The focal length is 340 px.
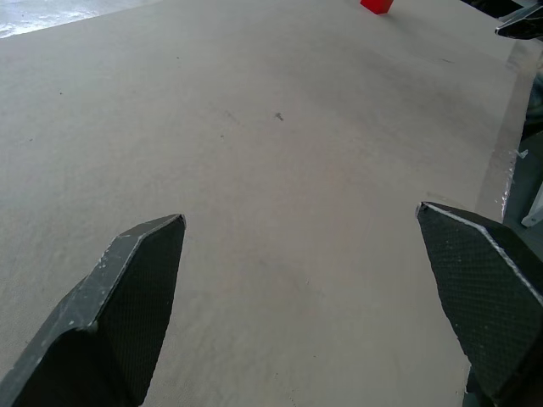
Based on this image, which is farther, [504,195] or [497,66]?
[497,66]

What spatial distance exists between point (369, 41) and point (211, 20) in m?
0.184

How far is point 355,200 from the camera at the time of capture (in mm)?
216

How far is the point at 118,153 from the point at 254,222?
9.1cm

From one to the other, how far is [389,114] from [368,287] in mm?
180

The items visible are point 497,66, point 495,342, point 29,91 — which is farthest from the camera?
point 497,66

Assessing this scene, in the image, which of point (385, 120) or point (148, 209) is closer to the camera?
point (148, 209)

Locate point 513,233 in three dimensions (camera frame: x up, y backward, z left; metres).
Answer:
(-0.006, -0.071, -0.052)

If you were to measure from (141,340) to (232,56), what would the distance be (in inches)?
10.78

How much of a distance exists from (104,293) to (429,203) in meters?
0.086

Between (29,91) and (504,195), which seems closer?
(29,91)

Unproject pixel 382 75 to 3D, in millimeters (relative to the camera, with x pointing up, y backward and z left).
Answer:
(133, -340, -113)

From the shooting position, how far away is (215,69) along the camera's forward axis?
0.902ft

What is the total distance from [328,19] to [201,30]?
6.77 inches

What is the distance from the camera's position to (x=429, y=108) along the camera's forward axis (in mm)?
323

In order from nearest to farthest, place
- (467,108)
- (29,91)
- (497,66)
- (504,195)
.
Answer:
(29,91) < (504,195) < (467,108) < (497,66)

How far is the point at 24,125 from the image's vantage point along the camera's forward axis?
19.5cm

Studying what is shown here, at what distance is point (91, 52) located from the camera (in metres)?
0.256

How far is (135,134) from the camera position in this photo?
20.9cm

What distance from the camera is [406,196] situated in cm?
23.1

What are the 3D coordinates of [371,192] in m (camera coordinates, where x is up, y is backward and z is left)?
(0.008, -0.224, -0.067)

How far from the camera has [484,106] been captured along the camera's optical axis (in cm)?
35.9

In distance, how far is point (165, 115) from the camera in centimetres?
22.6
